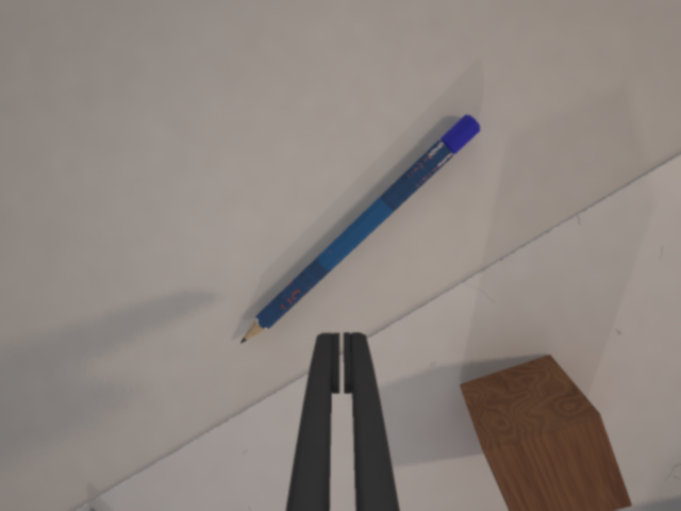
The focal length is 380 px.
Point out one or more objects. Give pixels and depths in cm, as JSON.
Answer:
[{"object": "block", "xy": [544, 440], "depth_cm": 14.1}, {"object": "pencil", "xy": [366, 223], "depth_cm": 16.3}]

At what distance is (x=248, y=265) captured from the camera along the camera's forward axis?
18.2cm

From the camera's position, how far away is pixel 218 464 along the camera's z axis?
21.4 centimetres

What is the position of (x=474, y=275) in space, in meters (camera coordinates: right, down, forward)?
(0.060, 0.009, 0.173)

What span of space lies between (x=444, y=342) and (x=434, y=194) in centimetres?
7.0

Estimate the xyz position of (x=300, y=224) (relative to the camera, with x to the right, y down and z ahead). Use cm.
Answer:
(-1.8, -1.4, 17.4)

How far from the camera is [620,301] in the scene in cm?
16.9

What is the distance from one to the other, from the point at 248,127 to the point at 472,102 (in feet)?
0.307

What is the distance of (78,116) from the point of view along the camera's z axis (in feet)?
0.560

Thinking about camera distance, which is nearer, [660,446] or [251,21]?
[251,21]

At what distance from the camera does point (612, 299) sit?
16.9cm

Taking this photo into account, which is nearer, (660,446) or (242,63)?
(242,63)

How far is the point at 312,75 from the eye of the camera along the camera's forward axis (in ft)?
0.516

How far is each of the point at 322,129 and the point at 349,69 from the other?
1.00 inches

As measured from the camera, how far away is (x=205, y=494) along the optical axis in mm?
220

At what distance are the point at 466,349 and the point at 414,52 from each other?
0.431 ft

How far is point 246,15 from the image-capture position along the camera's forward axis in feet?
0.504

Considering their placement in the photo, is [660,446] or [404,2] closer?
[404,2]
